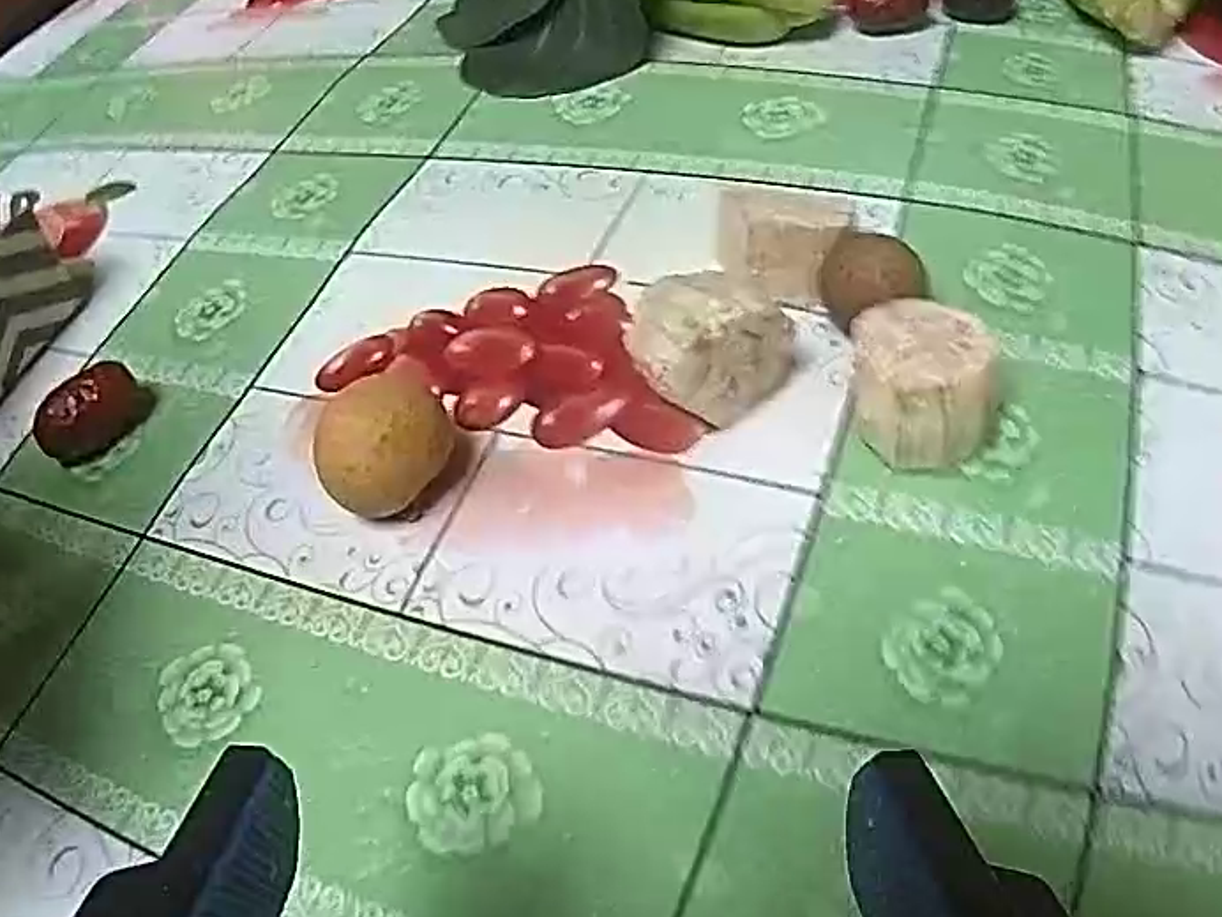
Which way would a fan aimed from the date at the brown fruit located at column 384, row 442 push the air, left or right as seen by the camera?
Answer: right
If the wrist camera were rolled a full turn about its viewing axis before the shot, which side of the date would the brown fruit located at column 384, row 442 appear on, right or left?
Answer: right
